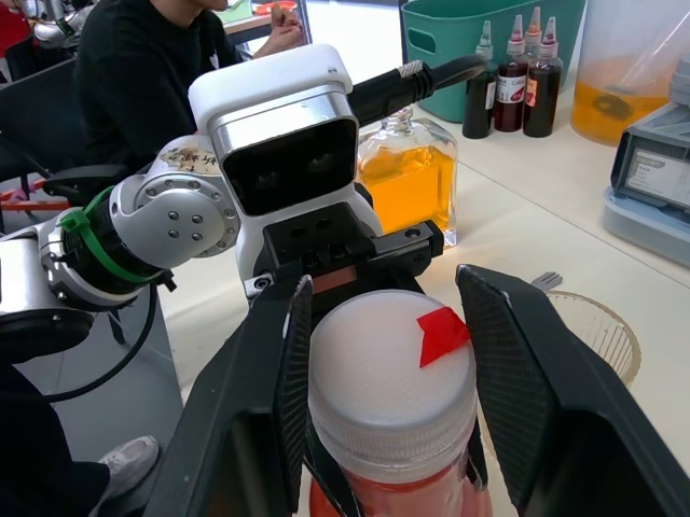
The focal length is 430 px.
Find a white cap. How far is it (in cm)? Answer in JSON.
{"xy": [394, 420], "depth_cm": 8.2}
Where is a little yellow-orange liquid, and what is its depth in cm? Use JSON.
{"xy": [408, 183], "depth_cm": 36.0}
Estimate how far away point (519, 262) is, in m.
0.389
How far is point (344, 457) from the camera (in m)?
0.091
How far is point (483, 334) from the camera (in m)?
0.084
